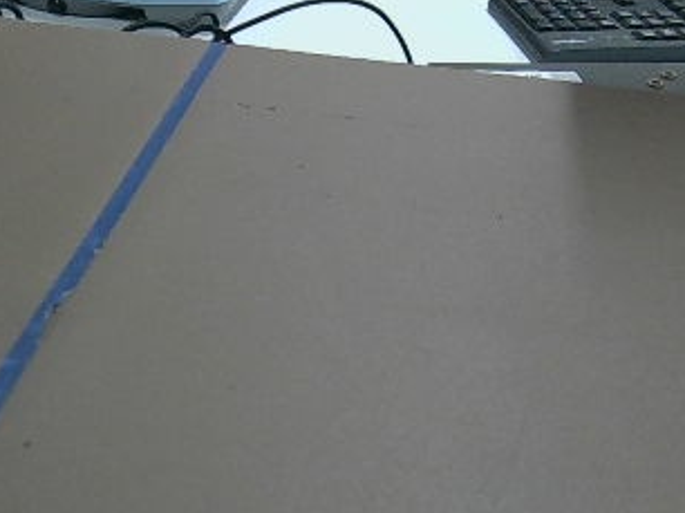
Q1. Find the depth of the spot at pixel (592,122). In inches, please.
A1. 22.3 in.

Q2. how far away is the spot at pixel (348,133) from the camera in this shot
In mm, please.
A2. 539 mm.

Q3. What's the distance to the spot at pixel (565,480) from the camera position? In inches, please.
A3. 13.8 in.

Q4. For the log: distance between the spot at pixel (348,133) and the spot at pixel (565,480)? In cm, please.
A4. 24.5 cm.

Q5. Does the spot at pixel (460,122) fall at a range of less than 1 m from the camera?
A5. Yep.

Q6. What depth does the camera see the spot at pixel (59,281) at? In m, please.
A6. 0.418 m.

